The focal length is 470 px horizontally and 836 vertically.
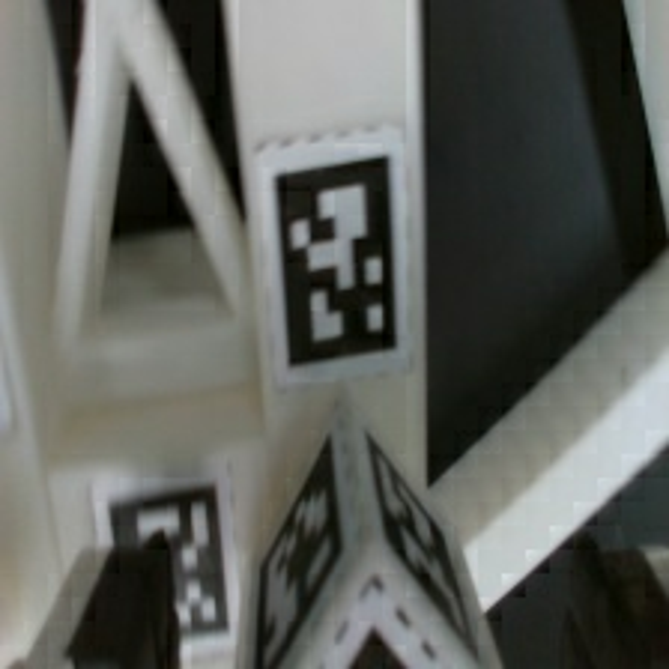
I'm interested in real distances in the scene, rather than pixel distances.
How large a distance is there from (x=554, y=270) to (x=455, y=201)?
0.046m

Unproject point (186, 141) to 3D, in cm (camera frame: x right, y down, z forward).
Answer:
(-2.6, -1.8, 8.2)

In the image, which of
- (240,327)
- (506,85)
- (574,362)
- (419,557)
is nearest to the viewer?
(419,557)

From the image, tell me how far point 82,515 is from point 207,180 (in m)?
0.041

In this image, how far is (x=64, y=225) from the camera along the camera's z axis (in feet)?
0.275

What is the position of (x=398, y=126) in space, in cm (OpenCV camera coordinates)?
(1.0, -1.9, 7.7)

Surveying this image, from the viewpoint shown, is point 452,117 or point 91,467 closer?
point 91,467

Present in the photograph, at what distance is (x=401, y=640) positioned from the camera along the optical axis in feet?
0.194

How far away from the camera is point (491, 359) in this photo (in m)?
0.200

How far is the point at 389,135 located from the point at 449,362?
13.0 cm

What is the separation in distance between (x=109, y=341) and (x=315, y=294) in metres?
0.039

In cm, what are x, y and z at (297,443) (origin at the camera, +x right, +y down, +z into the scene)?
(-0.8, 1.2, 8.6)

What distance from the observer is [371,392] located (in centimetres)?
8.6

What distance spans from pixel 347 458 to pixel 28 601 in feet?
0.205

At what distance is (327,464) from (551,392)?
6.02 inches

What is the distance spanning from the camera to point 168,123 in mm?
81

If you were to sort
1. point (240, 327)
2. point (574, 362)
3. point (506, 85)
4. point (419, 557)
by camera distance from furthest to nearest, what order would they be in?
point (574, 362) > point (506, 85) > point (240, 327) > point (419, 557)

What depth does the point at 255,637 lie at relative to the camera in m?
0.075

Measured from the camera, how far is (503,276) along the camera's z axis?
0.193m

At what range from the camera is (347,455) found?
7.4 centimetres

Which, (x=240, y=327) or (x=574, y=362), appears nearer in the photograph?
(x=240, y=327)

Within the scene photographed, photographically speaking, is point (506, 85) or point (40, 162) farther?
point (506, 85)

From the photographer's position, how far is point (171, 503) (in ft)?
0.284
